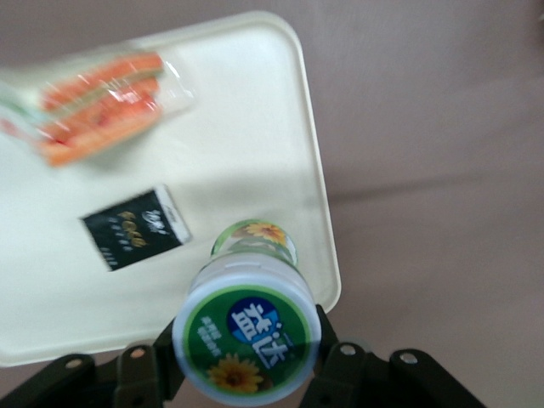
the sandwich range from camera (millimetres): 207
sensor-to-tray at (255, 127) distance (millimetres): 278
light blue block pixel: Not in frame.
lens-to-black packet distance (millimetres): 275
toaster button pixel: No toaster button in view.
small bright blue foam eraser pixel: No small bright blue foam eraser visible.
